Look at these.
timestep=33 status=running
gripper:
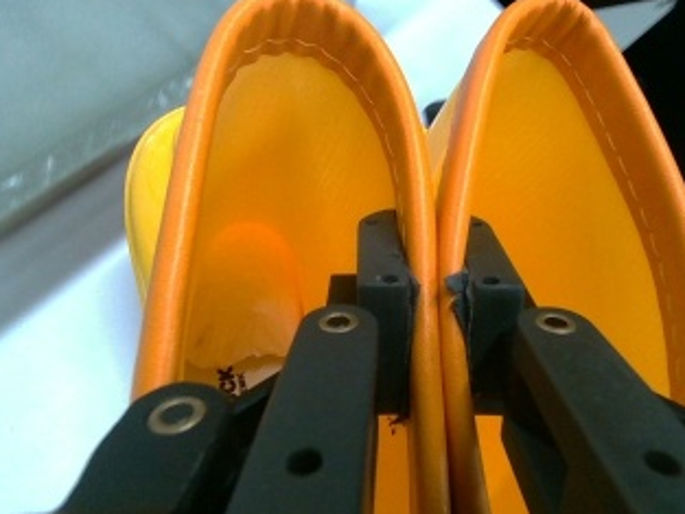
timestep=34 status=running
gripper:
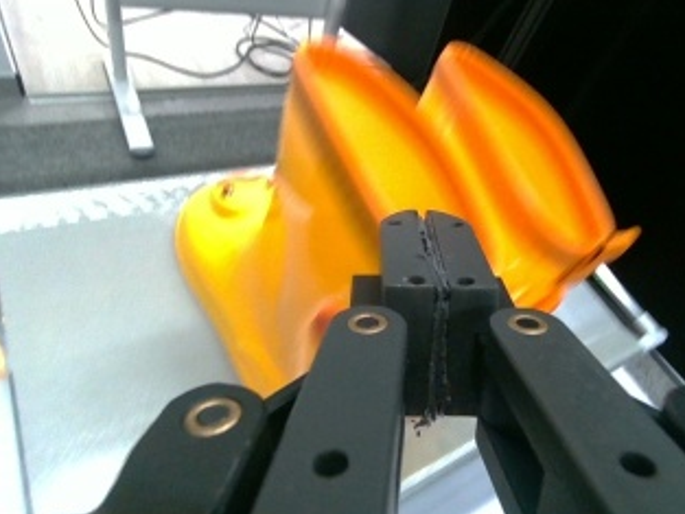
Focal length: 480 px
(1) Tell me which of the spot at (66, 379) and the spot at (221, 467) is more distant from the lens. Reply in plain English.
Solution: Ranking the spot at (66, 379) and the spot at (221, 467) by depth, the farther comes out as the spot at (66, 379).
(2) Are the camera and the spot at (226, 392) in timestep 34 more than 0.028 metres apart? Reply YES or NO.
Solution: YES
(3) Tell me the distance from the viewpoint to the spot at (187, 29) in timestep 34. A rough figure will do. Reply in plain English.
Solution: The distance between the lens and the spot at (187, 29) in timestep 34 is 1.85 metres.
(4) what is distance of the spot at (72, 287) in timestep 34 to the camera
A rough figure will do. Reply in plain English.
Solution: The photo places the spot at (72, 287) in timestep 34 at a depth of 0.31 metres.
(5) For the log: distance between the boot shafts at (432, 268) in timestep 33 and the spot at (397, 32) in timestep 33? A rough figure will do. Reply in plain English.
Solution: From the boot shafts at (432, 268) in timestep 33 to the spot at (397, 32) in timestep 33 it is 0.42 metres.
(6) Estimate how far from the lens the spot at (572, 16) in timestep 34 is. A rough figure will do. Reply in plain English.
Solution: The camera sees the spot at (572, 16) in timestep 34 at a depth of 1.03 metres.
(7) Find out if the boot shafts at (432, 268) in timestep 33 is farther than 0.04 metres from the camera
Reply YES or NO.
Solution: YES
